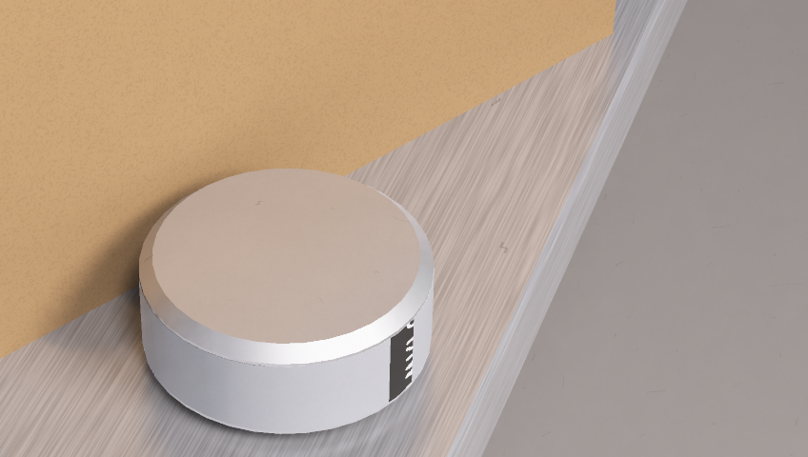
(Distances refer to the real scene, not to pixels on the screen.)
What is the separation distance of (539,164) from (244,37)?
122 millimetres

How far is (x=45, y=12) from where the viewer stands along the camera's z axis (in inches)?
28.09

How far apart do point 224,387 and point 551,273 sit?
13.5cm

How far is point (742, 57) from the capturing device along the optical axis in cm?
214.6

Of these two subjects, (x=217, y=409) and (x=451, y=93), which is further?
(x=451, y=93)

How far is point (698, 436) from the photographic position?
5.946 ft

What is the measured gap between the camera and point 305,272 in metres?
0.753

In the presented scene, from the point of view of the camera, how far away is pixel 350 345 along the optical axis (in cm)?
73.3

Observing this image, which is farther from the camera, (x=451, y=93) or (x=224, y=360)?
(x=451, y=93)

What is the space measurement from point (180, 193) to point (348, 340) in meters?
0.088

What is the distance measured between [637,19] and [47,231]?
0.248 metres

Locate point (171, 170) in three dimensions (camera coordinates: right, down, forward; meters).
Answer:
(-0.069, -0.017, 0.783)

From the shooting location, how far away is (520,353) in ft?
2.656

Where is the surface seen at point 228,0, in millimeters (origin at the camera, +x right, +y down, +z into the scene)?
(-51, -66, 761)

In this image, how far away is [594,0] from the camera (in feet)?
2.906

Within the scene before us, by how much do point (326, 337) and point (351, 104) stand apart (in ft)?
0.380

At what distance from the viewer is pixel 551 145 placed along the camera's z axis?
33.71 inches

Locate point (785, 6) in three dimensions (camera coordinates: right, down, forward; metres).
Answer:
(0.318, -0.185, 2.202)

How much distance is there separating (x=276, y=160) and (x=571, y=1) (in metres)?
0.126

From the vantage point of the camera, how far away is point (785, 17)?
2.190m
